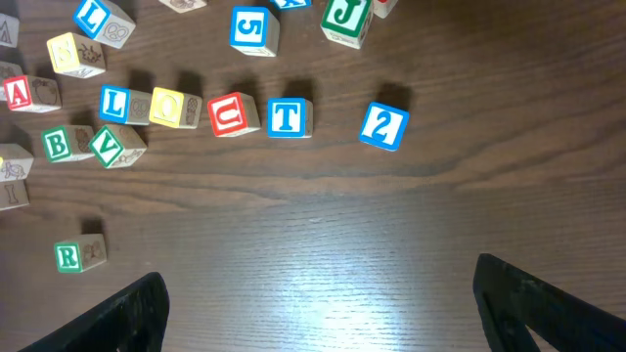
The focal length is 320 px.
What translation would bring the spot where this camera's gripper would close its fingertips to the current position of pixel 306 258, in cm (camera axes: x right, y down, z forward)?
(-0.3, 4.1, 19.3)

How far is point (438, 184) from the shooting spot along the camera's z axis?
0.26 metres

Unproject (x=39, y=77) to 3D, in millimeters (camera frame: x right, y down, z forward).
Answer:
(-266, -96, 310)

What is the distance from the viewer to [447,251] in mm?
261

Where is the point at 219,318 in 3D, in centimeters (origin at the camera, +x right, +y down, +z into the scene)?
(-9.0, 14.3, 31.4)

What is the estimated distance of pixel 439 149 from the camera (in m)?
0.25

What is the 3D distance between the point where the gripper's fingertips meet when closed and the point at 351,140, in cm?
18.8

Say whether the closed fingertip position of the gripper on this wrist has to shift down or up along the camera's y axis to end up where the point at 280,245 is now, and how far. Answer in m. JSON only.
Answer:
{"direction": "down", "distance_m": 0.031}

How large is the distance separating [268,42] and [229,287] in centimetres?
22.7

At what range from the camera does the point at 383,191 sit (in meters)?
0.27

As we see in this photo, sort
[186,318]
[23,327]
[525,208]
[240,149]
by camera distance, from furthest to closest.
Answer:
[23,327], [186,318], [240,149], [525,208]

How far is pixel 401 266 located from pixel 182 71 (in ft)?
0.87

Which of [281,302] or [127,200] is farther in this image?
[127,200]

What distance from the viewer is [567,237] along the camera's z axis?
0.24 metres

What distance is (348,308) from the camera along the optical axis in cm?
28.4

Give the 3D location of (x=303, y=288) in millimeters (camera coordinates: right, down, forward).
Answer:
(-6, 105, 292)

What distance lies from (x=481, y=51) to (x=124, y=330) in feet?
0.90

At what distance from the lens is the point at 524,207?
245 mm

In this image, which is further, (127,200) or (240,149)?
(127,200)

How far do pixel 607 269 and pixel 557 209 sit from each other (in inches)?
2.24

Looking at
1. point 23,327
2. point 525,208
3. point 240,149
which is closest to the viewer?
point 525,208

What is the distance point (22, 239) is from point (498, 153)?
0.50 m

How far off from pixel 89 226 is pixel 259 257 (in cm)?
19.4

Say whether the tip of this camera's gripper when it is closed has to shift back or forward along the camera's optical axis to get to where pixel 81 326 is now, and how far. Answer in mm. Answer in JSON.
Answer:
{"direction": "back", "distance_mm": 29}

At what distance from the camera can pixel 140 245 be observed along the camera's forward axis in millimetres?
326

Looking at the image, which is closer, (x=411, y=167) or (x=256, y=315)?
(x=411, y=167)

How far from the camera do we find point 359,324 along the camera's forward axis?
0.931 feet
